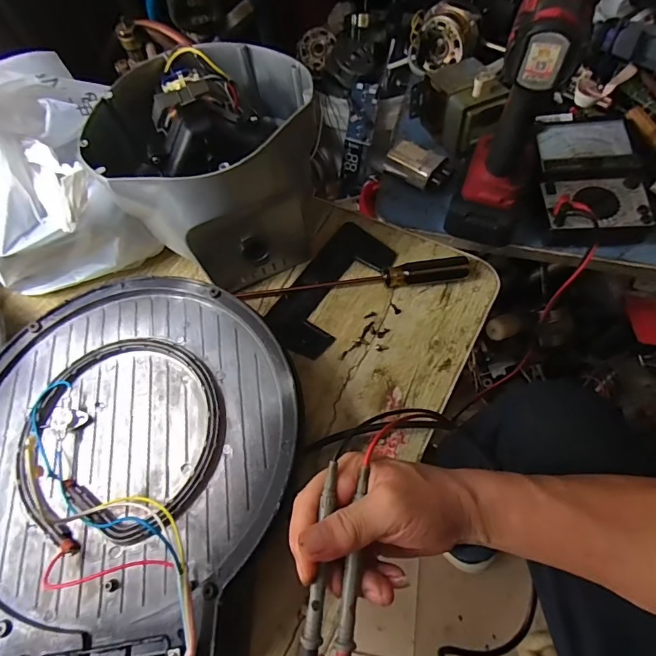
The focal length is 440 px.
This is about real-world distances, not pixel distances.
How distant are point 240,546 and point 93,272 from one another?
0.370m

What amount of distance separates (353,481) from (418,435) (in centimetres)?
14.1

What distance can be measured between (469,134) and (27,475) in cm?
59.9

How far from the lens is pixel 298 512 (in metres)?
0.295

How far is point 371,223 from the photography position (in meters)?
0.545

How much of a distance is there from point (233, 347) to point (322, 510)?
0.177 meters

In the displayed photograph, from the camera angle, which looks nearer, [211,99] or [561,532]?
[561,532]

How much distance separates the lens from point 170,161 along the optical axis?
399mm

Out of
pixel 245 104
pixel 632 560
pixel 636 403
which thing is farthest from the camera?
pixel 636 403

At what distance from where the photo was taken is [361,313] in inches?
19.21

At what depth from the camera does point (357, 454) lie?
1.032 ft

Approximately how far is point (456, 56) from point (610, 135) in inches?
9.59

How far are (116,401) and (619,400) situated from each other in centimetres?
82.7

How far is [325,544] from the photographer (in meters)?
0.268

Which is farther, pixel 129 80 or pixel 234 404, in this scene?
pixel 129 80

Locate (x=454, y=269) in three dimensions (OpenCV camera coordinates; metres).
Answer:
(0.138, -0.064, 0.477)

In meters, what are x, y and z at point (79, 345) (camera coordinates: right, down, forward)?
(-0.242, 0.017, 0.425)

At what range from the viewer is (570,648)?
362 millimetres

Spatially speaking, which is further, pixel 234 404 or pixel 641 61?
pixel 641 61

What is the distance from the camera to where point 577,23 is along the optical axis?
1.054 ft

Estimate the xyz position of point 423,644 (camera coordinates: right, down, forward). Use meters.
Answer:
(0.159, 0.529, 0.732)

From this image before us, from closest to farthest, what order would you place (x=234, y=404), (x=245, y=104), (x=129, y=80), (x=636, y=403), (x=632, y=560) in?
1. (x=632, y=560)
2. (x=234, y=404)
3. (x=129, y=80)
4. (x=245, y=104)
5. (x=636, y=403)

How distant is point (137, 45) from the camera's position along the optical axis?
613 millimetres
